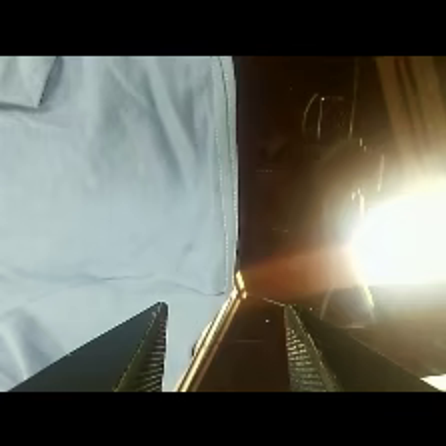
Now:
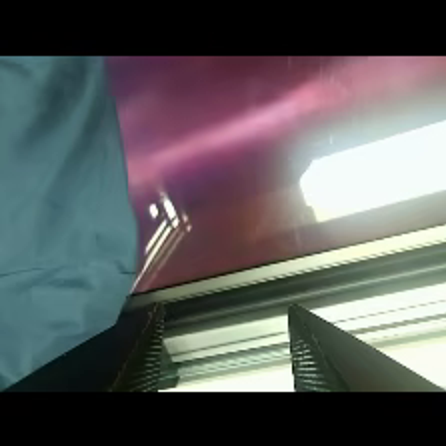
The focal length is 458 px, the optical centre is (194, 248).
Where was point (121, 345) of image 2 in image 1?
on the gripper
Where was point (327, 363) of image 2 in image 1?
on the gripper
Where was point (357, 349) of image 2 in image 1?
on the gripper
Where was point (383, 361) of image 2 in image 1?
on the gripper
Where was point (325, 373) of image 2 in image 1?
on the gripper
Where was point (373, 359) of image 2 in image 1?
on the gripper
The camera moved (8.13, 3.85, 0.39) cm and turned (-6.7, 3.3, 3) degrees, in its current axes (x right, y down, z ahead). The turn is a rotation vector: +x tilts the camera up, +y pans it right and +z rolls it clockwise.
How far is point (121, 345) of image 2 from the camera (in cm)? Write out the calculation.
Match in image 1: it moves with the camera, so can't triangulate
Depth: about 12.4 cm
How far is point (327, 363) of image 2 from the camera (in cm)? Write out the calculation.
Match in image 1: it moves with the camera, so can't triangulate
Depth: about 12.9 cm
